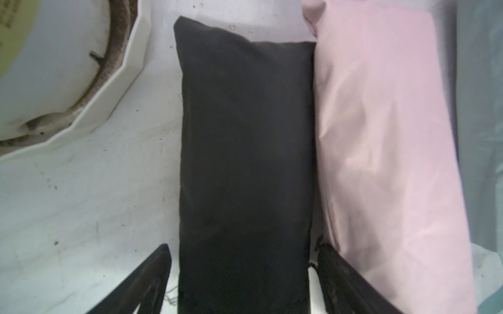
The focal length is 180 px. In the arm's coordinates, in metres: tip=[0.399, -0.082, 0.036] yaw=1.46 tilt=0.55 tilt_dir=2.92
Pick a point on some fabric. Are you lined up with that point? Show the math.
Fabric: at (259, 250)
Going straight down, the gripper lands at: (247, 254)
Offset right in the picture ≈ 0.005 m
Offset up in the picture ≈ 0.009 m
Picture right, in the arm's axes = (cos(yaw), sin(yaw)) = (cos(1.46), sin(1.46)) = (0.111, 0.994)
Picture up, in the arm's axes = (-sin(yaw), cos(yaw)) = (-0.994, 0.111)
Move = offset right × picture right + offset up × picture up = 0.005 × (0.111, 0.994) + 0.009 × (-0.994, 0.111) = (-0.008, 0.006) m
New position = tip + move = (0.399, -0.082) + (-0.008, 0.006) = (0.391, -0.076) m
Distance to move = √((-0.008)² + 0.006²) = 0.010 m
Lined up (within 0.02 m)? 0.010 < 0.02, so yes
